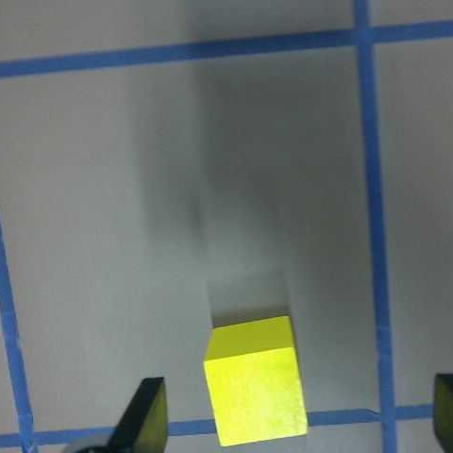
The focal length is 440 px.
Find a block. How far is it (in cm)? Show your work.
Location: (251, 363)
Opposite edges: (209, 389), (298, 374)
Apparent size = √((298 - 209)² + (389 - 374)²) = 90 px
Actual size ≈ 4.9 cm
Depth = focal length × actual size / apparent size = 440 × 4.9 / 90 = 24.0 cm
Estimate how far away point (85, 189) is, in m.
0.268
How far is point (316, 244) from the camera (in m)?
0.273
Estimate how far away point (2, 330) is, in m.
0.280
